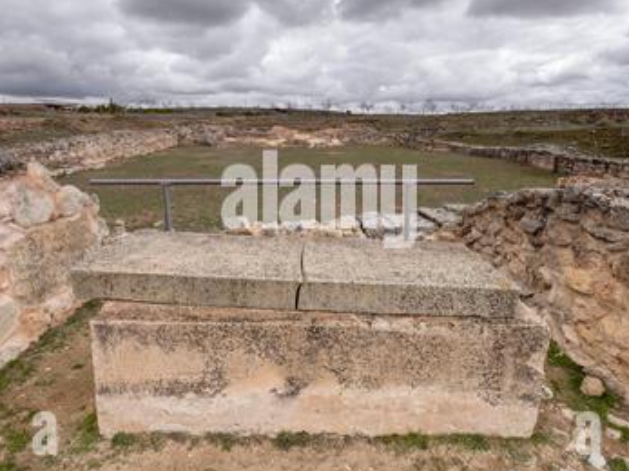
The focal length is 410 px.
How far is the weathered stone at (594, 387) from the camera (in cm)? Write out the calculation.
Endpoints: (579, 387), (605, 387)
Real size ≈ 20.0 cm
Size in pixels = 605 - 579 = 26 px
Depth = focal length * real size / size in pixels = 410 * 20.0 / 26 = 315.4 cm
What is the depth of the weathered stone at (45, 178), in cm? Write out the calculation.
Endpoints: (25, 172), (61, 185)
Real size ≈ 34.4 cm
Size in pixels = sqrt((61 - 25)^2 + (185 - 172)^2) = 38 px
Depth = focal length * real size / size in pixels = 410 * 34.4 / 38 = 371.2 cm
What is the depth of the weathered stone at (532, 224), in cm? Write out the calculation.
Endpoints: (519, 224), (545, 224)
Real size ≈ 26.4 cm
Size in pixels = 545 - 519 = 26 px
Depth = focal length * real size / size in pixels = 410 * 26.4 / 26 = 416.3 cm
